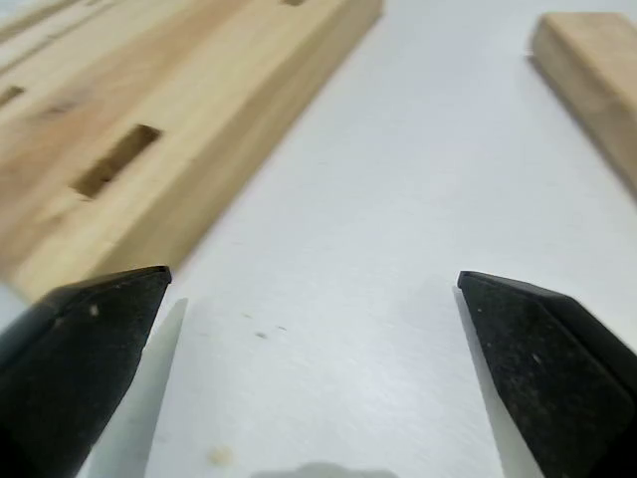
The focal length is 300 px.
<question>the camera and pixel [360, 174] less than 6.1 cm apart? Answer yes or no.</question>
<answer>No.</answer>
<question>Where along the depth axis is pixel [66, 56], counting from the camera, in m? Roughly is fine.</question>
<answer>The depth is 0.17 m.</answer>
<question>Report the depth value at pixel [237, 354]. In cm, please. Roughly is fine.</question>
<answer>The depth is 10 cm.</answer>
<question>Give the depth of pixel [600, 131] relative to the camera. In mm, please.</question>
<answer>It's 133 mm away.</answer>
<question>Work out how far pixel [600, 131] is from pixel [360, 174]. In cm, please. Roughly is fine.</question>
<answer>Roughly 11 cm in a straight line.</answer>
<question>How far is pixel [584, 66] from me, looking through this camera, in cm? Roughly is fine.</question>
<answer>14 cm, roughly.</answer>
